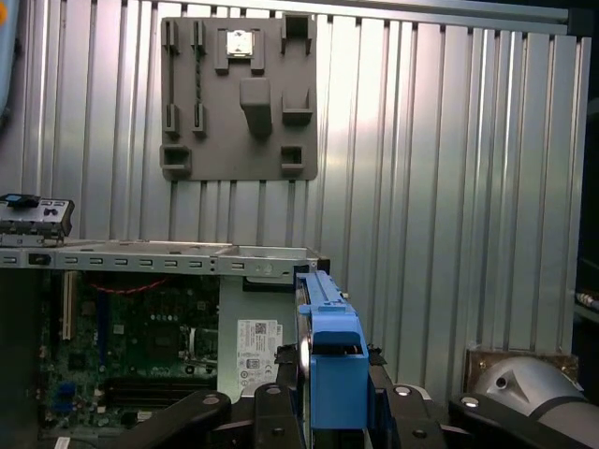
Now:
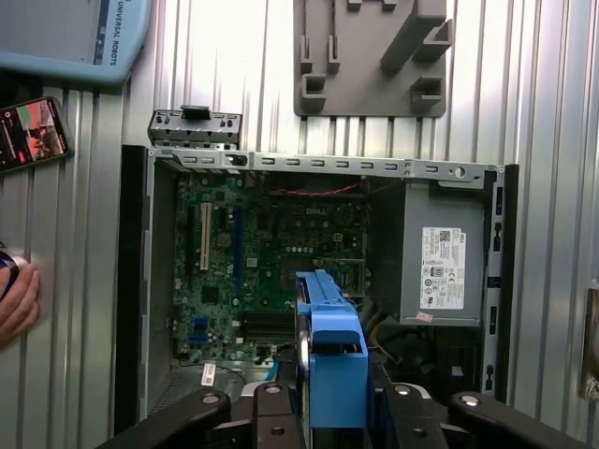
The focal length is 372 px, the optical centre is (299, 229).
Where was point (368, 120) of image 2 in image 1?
[239, 183]
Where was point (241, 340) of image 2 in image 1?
[103, 409]
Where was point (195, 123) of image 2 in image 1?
[20, 211]
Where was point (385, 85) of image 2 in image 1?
[256, 148]
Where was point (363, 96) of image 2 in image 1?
[233, 161]
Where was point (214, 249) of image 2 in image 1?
[80, 316]
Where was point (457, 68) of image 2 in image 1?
[331, 130]
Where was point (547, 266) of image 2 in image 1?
[424, 328]
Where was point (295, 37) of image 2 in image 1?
[163, 102]
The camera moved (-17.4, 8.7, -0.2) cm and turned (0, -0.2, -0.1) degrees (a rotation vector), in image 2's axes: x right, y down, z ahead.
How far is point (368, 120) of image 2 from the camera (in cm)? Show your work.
In image 1: (239, 183)
Lens distortion: small
Without the rotation = (239, 183) rotated by (0, 0.2, 0.1) degrees = (240, 183)
Shift in x = 240 - 368 = -128 px
Pixels from centre = 240 - 299 = -59 px
Depth = (focal length * move right - pixels from centre * move ahead) / shift = (372 * (-17.4) - (-59) * (-0.2)) / (-128) = (-6472.8 - 11.8) / (-128) = -6484.6 / (-128) = 50.7 cm
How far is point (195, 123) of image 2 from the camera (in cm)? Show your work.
In image 1: (20, 211)
Lens distortion: small
Without the rotation = (20, 211) rotated by (0, 0.2, 0.1) degrees = (22, 211)
Shift in x = 22 - 195 = -173 px
Pixels from centre = 22 - 299 = -277 px
Depth = (focal length * move right - pixels from centre * move ahead) / shift = (372 * (-17.4) - (-277) * (-0.2)) / (-173) = (-6472.8 - 55.4) / (-173) = -6528.2 / (-173) = 37.7 cm
